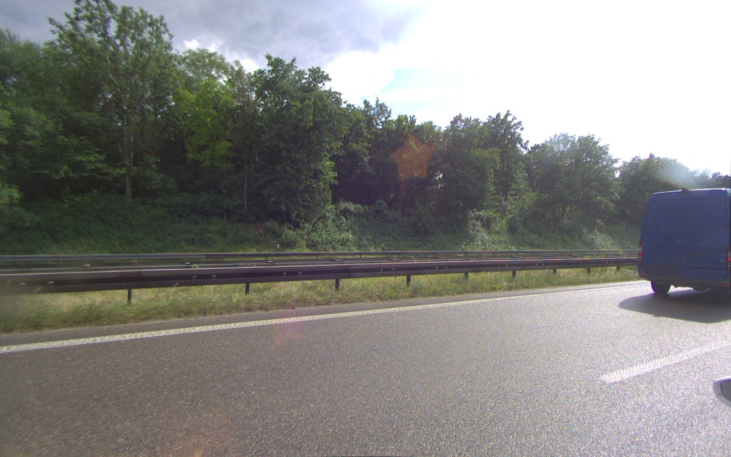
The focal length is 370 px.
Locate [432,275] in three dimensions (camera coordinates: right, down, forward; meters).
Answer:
(1.75, 1.15, 10.21)

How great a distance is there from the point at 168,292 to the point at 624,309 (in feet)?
29.0

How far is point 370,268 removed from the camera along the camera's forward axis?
865 centimetres

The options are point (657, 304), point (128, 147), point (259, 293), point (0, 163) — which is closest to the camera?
point (259, 293)

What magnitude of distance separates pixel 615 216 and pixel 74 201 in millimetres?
81195

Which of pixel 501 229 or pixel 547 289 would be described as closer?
pixel 547 289

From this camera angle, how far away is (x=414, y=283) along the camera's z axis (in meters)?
8.91

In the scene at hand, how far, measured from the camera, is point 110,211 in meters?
28.9

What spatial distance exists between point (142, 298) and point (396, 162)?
4631 centimetres

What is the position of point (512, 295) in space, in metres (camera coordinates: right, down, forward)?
(3.38, 1.45, 8.78)

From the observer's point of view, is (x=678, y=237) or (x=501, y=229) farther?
(x=501, y=229)

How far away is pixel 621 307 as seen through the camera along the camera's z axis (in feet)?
24.5

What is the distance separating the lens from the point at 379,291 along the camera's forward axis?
8.32m

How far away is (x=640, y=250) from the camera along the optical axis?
29.8ft

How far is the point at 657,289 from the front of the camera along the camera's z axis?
10.3 metres

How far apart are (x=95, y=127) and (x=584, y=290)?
124 feet

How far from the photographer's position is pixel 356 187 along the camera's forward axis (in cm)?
5881

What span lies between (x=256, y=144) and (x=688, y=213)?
31.9 meters

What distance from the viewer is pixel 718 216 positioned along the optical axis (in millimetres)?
8076

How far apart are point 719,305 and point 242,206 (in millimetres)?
32814

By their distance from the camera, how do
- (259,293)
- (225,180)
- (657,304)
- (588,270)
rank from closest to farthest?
1. (259,293)
2. (657,304)
3. (588,270)
4. (225,180)

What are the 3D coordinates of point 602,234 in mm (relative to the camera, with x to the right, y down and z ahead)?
(37787, 425, 60569)

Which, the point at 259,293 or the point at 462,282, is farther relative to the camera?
the point at 462,282
